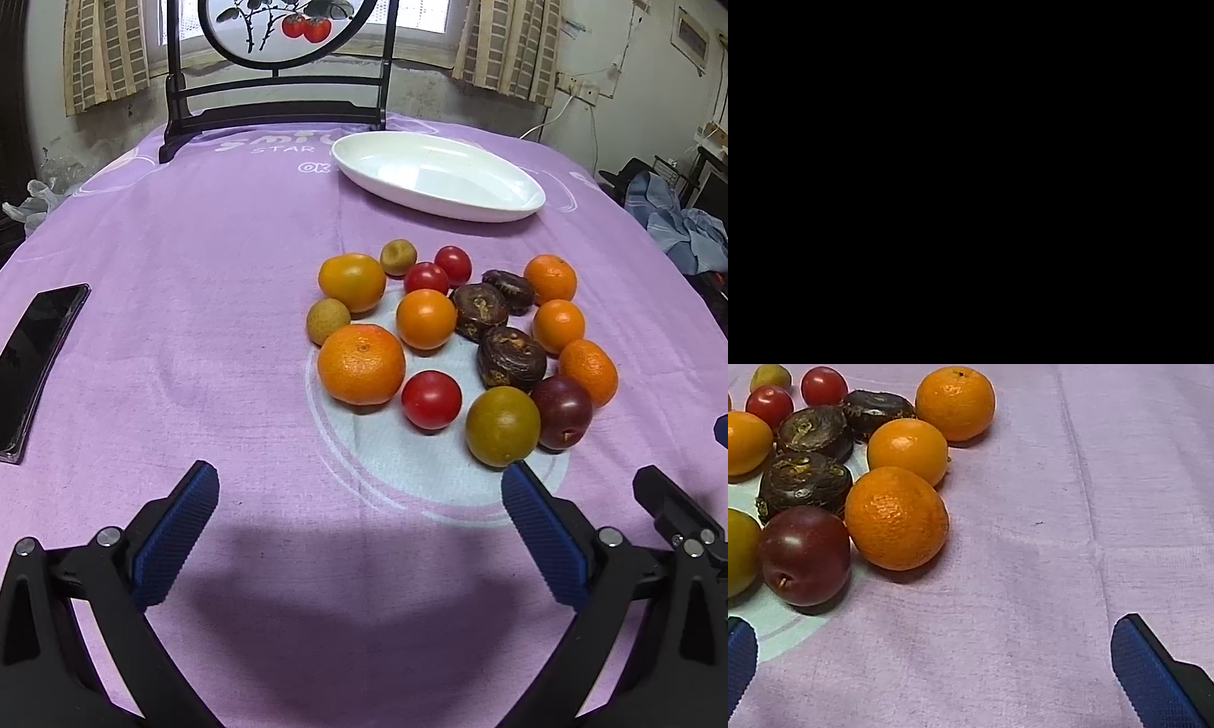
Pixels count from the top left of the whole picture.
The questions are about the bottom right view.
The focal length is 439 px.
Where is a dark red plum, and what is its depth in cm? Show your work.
Pixel: (804, 555)
Endpoints: (805, 506), (805, 608)
Size in the image = 608 - 506 = 102 px
Physical size ≈ 4.0 cm
Distance = focal length × physical size / size in the image = 439 × 4.0 / 102 = 17.2 cm
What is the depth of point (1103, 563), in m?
0.19
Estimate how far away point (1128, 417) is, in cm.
27.1
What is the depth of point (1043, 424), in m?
0.27
